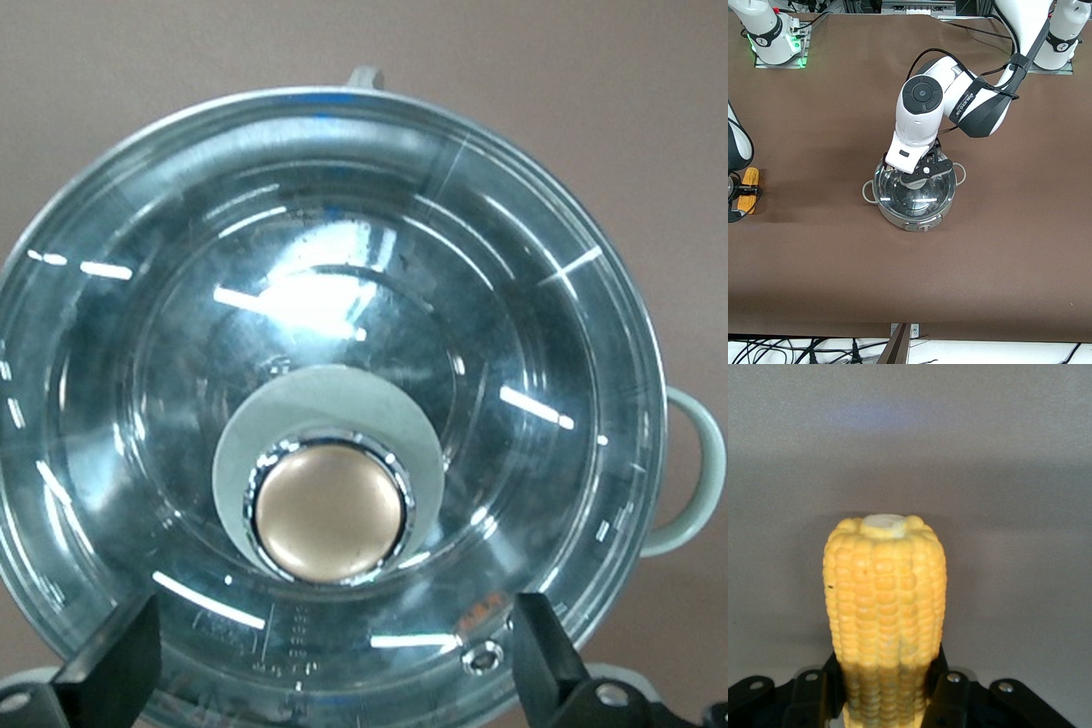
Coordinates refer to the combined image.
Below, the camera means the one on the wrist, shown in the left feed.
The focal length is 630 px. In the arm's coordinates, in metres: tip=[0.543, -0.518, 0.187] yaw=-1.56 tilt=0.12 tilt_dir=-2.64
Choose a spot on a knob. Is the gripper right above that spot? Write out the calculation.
Knob: pixel (330, 509)
Spot straight below the gripper: (336, 597)
Gap right in the picture: about -0.001 m
Gap up in the picture: about 0.025 m
Picture right, in the arm's axes = (cos(yaw), sin(yaw)) = (cos(-1.56), sin(-1.56)) = (0.011, -1.000)
Picture up, in the arm's axes = (-sin(yaw), cos(yaw)) = (1.000, 0.011)
Move = gap right * picture right + gap up * picture up = -0.001 * (0.011, -1.000) + 0.025 * (1.000, 0.011) = (0.025, 0.001) m
Target = tip + move = (0.543, -0.518) + (0.025, 0.001) = (0.568, -0.517) m
Length of the move = sqrt(0.025^2 + 0.001^2) = 0.025 m
Lined up (within 0.02 m)? 0.025 >= 0.02, so no
